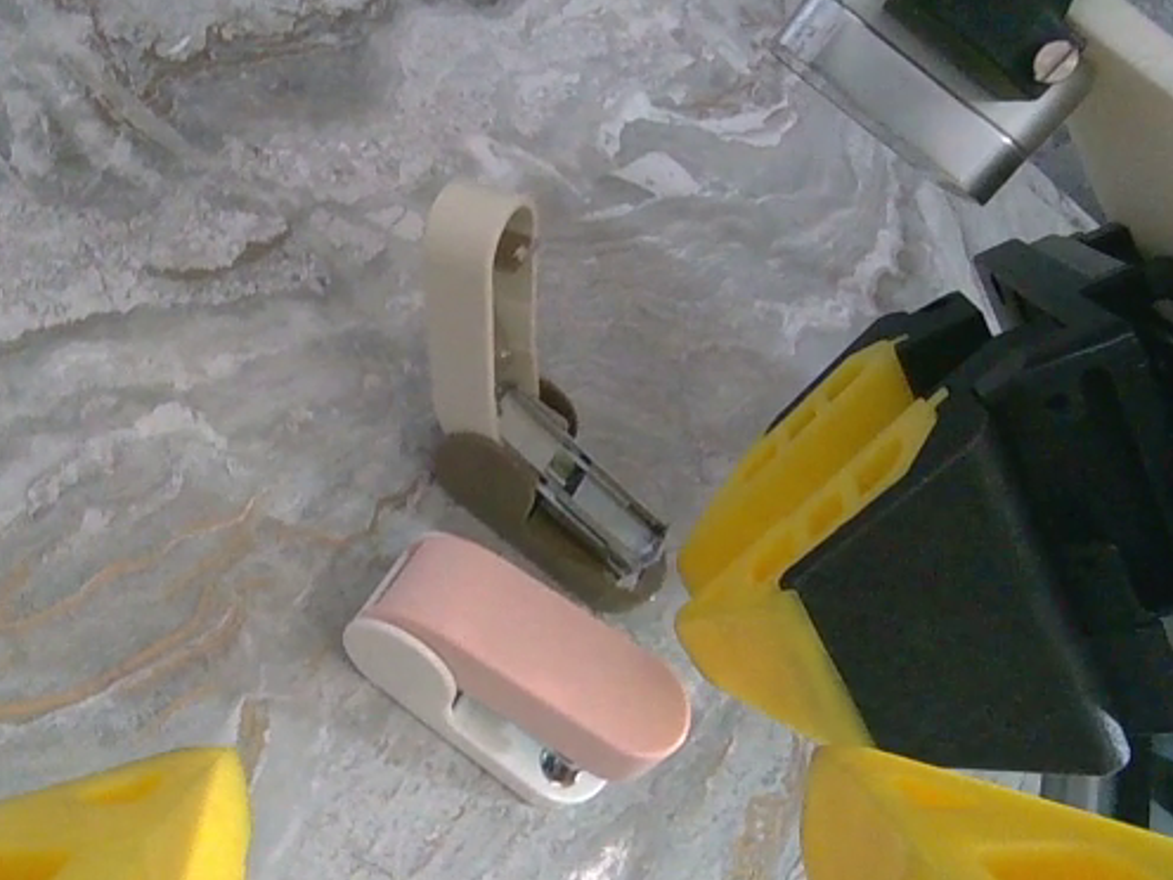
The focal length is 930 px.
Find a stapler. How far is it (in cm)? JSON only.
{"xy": [540, 691], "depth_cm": 17.3}
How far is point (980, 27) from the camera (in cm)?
12.1
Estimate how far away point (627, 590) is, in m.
0.23
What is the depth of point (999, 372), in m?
0.13
